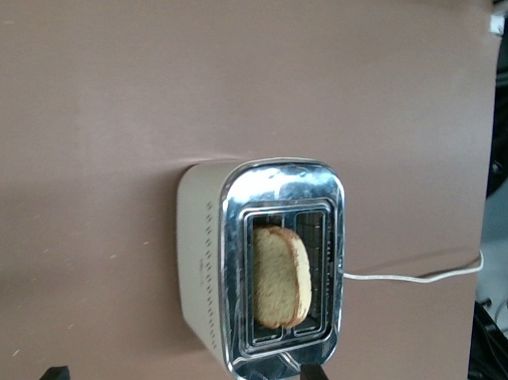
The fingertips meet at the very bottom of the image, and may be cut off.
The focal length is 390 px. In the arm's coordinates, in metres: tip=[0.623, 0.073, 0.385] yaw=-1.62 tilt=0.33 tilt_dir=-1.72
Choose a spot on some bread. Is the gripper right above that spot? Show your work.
Bread: at (278, 277)
Going straight down, the gripper lands at: (108, 235)
Gap right in the image ≈ 0.151 m
Gap up in the image ≈ -0.025 m
Image right, in the arm's axes = (cos(yaw), sin(yaw)) = (cos(-1.62), sin(-1.62)) = (-0.049, -0.999)
Image up, in the arm's axes = (-sin(yaw), cos(yaw)) = (0.999, -0.049)
Move = gap right × image right + gap up × image up = 0.151 × (-0.049, -0.999) + (-0.025) × (0.999, -0.049) = (-0.032, -0.150) m
New position = tip + move = (0.623, 0.073) + (-0.032, -0.150) = (0.591, -0.077) m
Length of the move = √((-0.032)² + (-0.150)²) = 0.153 m
Lined up (within 0.02 m)? 0.153 ≥ 0.02, so no
